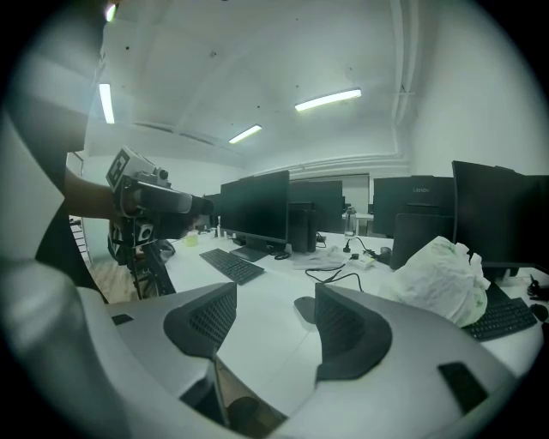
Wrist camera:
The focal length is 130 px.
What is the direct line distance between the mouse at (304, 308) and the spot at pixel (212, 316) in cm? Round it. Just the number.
33
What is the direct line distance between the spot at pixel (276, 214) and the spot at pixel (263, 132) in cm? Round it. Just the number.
419
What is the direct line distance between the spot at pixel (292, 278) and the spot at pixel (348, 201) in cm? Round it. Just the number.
349
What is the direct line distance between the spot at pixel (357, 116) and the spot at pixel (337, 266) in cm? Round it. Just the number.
358
